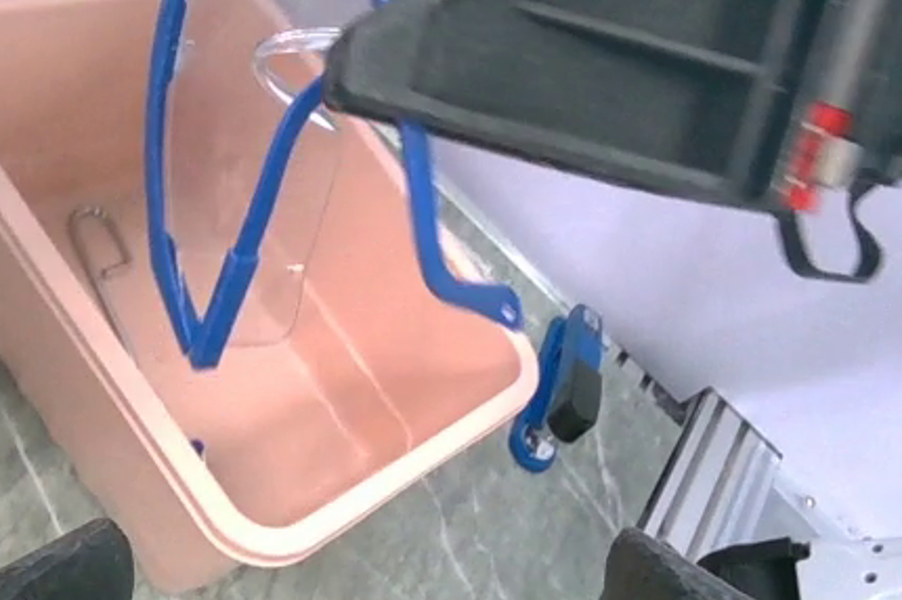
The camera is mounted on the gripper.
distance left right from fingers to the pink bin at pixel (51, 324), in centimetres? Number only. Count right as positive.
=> -14.7
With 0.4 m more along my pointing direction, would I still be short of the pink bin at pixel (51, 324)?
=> no
